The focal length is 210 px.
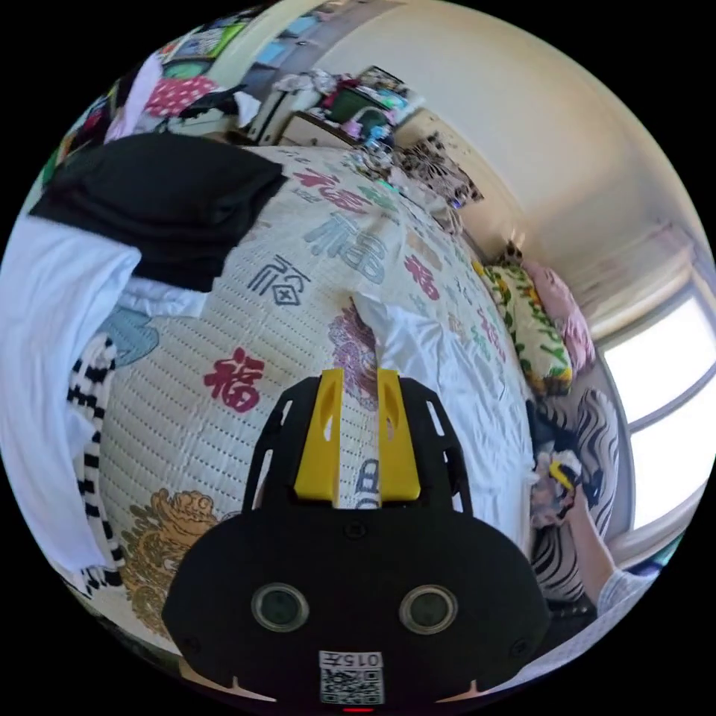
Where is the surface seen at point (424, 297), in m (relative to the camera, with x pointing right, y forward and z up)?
(0.134, 0.419, 0.143)

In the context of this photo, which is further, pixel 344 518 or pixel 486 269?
pixel 486 269

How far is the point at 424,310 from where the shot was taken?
0.40 meters

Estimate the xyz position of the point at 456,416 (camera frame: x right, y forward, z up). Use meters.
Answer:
(0.159, 0.321, -0.085)

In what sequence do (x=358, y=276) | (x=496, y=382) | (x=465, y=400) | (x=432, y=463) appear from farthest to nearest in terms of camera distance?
(x=496, y=382), (x=465, y=400), (x=358, y=276), (x=432, y=463)

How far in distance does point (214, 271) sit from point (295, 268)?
0.12m

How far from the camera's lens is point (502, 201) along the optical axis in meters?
1.17

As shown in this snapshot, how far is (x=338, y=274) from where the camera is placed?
10.88 inches

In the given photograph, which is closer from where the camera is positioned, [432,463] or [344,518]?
[344,518]

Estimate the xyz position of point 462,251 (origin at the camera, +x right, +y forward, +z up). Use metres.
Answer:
(0.587, 1.027, 0.659)

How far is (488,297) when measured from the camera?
0.96 m

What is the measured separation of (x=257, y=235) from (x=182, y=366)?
0.19 meters

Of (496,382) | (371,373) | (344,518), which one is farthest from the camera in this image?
(496,382)

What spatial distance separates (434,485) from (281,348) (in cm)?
17.3

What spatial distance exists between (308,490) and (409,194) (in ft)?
4.25

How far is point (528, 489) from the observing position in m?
0.47

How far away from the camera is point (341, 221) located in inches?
13.34

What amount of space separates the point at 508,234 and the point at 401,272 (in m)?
1.80

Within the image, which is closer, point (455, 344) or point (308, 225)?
point (308, 225)

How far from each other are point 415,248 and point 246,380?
1.854 feet

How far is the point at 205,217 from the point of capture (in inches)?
3.69

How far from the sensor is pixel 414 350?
31.6 centimetres

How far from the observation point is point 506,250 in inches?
54.04
